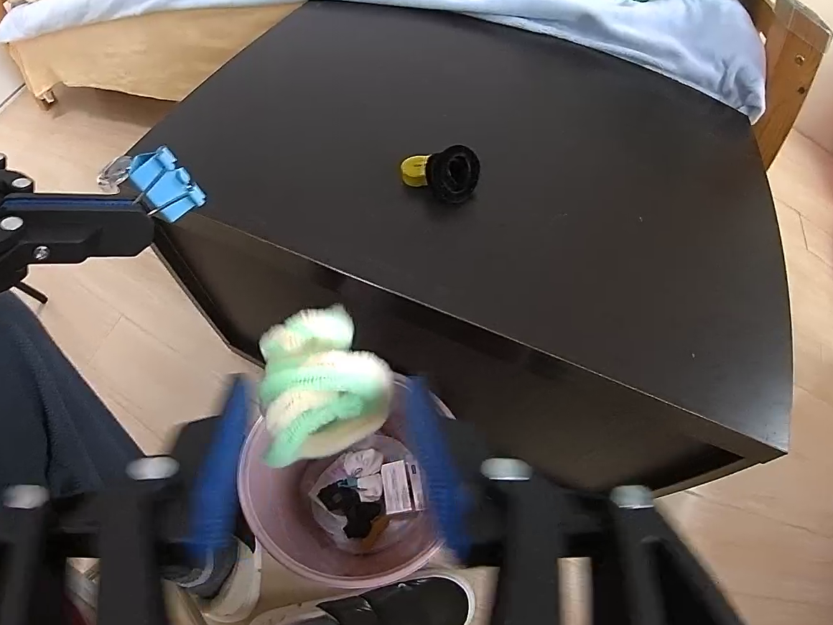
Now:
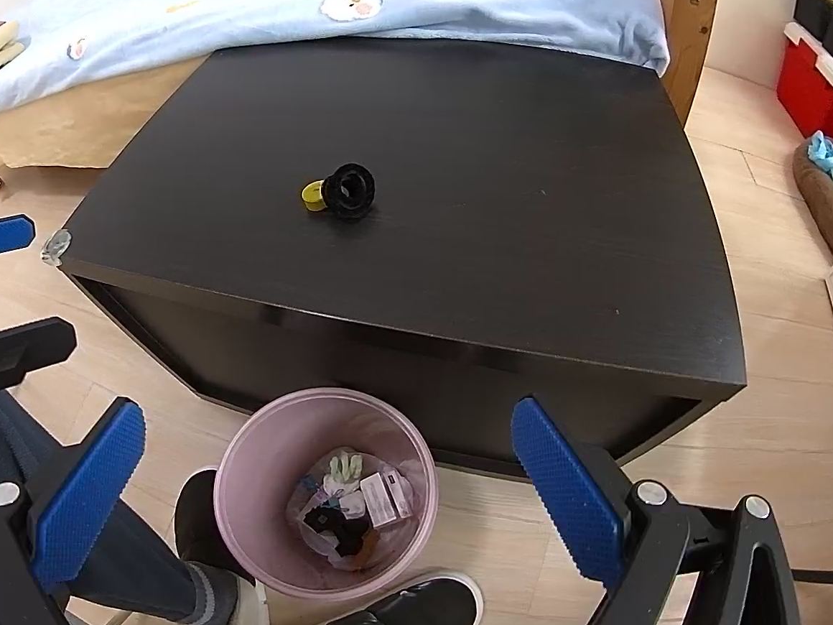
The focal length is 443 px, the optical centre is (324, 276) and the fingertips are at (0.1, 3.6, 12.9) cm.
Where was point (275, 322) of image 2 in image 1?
[331, 288]
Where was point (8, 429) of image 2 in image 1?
[25, 345]
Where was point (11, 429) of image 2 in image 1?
[29, 346]
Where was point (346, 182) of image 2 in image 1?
[452, 164]
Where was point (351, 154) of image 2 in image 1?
[458, 136]
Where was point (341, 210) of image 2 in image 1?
[444, 192]
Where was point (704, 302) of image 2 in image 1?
[764, 362]
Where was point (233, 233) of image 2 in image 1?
[319, 193]
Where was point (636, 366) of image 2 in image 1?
[691, 409]
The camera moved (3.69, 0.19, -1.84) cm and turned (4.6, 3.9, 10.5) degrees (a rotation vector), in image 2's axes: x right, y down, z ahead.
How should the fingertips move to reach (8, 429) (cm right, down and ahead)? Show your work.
Match in image 1: (25, 345)
Lens distortion: too large to triangulate
Depth ≈ 23.2 cm
Right of the camera ≈ -21.6 cm
Down from the camera ≈ 10.4 cm
From the fingertips = (right, down, depth) - fingertips = (-21.6, 10.4, 23.2) - (0.1, 3.6, 12.9) = (-21.7, 6.8, 10.3) cm
If I closed now, would that point be between the fingertips? no
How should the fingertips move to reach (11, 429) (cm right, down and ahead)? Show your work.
Match in image 1: (29, 346)
Lens distortion: too large to triangulate
Depth ≈ 23.4 cm
Right of the camera ≈ -21.4 cm
Down from the camera ≈ 10.5 cm
From the fingertips = (right, down, depth) - fingertips = (-21.4, 10.5, 23.4) - (0.1, 3.6, 12.9) = (-21.5, 6.9, 10.5) cm
If I closed now, would that point be between the fingertips? no
